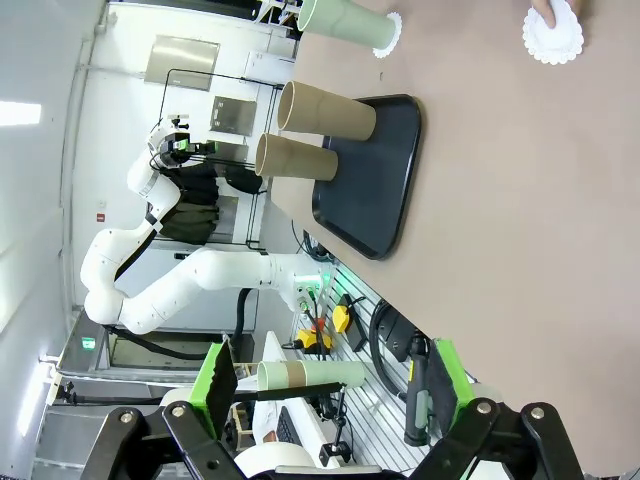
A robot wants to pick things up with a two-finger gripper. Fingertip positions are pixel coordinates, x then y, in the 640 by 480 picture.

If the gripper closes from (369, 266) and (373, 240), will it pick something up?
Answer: Yes

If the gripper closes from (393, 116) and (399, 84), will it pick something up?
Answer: Yes

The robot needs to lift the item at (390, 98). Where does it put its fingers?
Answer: [[400, 162], [424, 171]]

